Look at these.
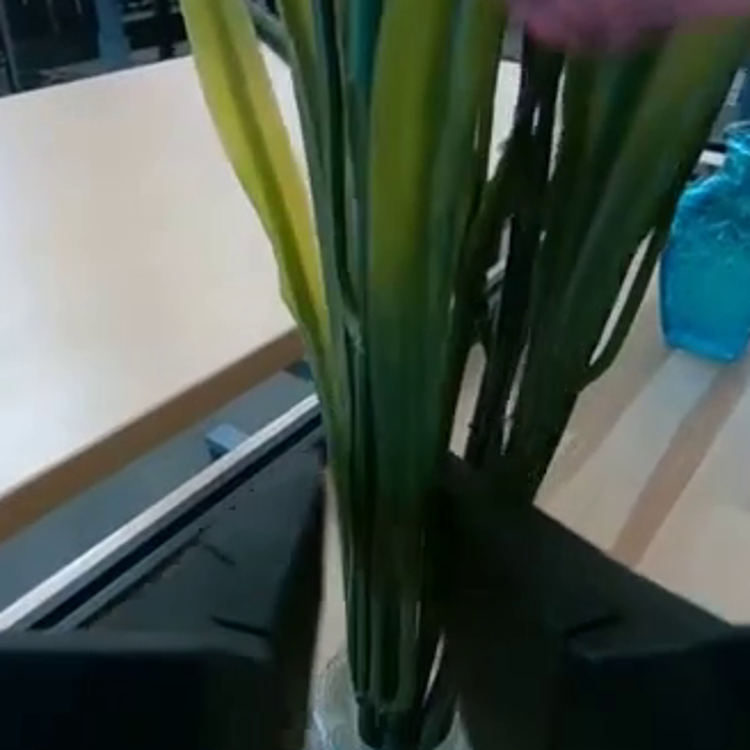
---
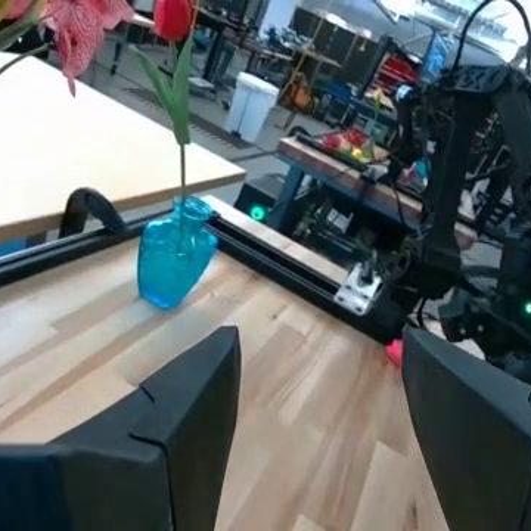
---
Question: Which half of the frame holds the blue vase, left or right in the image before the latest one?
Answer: right

